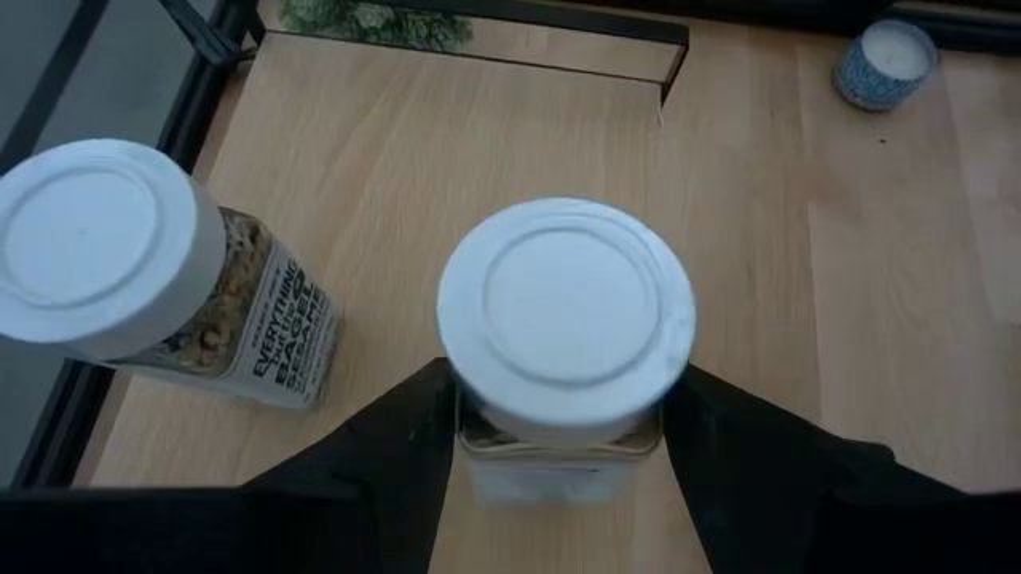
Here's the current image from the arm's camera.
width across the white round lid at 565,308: 0.042 meters
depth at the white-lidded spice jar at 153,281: 0.093 meters
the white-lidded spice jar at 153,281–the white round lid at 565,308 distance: 0.074 meters
